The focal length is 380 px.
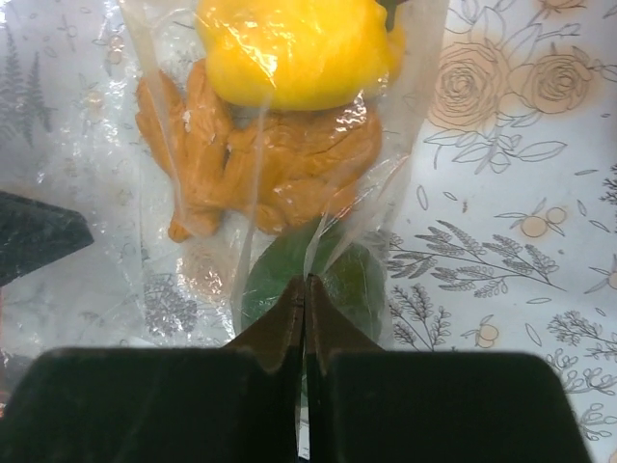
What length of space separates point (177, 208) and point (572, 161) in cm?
20.4

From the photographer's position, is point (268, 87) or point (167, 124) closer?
point (268, 87)

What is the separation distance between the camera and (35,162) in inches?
9.84

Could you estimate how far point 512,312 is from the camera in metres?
0.20

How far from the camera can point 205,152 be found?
18.1 cm

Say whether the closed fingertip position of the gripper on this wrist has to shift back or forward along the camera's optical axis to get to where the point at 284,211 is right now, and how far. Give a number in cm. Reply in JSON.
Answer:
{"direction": "forward", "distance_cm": 2.8}

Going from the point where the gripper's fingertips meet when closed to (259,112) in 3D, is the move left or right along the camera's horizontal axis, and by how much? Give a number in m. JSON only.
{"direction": "left", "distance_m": 0.020}

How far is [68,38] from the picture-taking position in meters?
0.23

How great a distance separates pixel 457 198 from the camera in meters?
0.19

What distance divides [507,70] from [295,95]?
4.13 inches

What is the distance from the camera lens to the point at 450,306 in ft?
0.66

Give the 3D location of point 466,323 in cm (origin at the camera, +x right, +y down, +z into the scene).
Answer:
(8.4, 4.7, 20.2)

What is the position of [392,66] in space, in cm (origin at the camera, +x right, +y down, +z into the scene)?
(3.5, -7.0, 15.6)

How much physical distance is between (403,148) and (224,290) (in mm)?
134

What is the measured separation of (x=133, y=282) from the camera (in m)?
0.25

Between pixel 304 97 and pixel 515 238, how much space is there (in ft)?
0.41

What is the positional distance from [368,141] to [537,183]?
8.7 centimetres

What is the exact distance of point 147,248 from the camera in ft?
0.79

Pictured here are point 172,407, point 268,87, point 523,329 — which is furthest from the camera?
point 523,329

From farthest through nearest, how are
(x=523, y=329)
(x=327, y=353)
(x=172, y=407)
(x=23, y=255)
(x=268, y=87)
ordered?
(x=523, y=329) → (x=23, y=255) → (x=268, y=87) → (x=327, y=353) → (x=172, y=407)

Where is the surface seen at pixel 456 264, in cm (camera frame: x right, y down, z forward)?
(7.7, 1.5, 19.8)

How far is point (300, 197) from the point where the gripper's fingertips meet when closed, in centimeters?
4.4

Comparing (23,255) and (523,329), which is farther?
(523,329)

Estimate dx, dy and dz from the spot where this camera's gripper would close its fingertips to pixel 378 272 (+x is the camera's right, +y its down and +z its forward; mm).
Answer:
(39, 1, 56)

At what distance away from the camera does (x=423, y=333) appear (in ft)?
0.68

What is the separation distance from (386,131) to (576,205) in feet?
0.32

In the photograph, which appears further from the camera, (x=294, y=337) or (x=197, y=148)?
(x=197, y=148)
